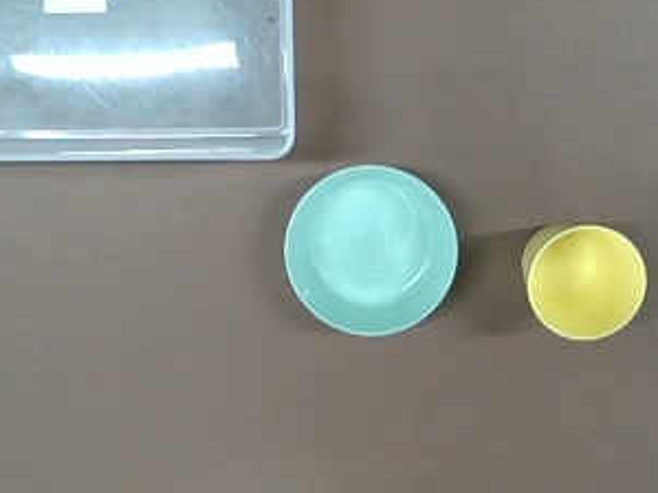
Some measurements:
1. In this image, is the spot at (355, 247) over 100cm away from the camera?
no
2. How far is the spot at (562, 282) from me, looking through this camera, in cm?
around 60.7cm
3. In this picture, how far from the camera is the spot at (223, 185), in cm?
around 63.2cm
